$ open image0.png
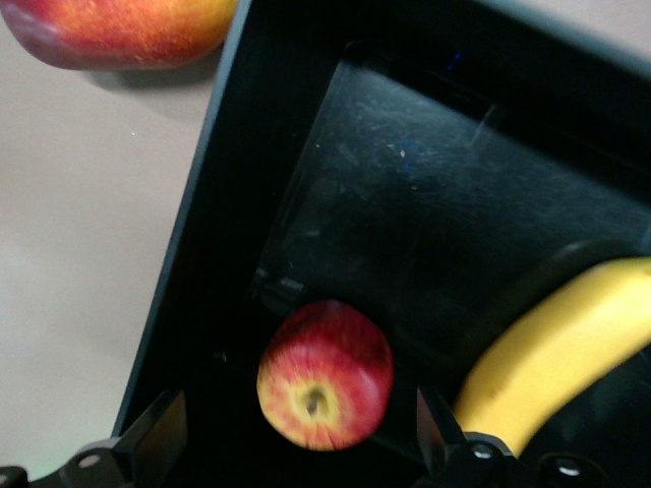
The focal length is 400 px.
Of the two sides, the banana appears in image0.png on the right.
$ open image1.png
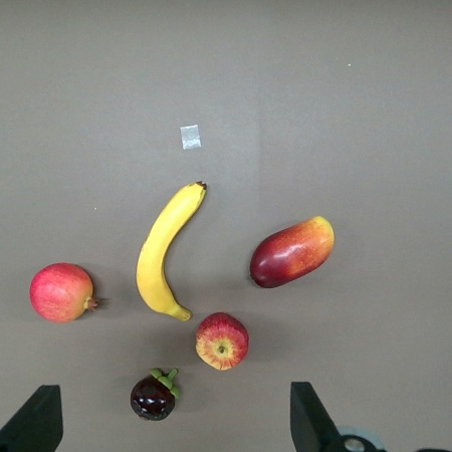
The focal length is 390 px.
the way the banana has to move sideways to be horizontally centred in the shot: right.
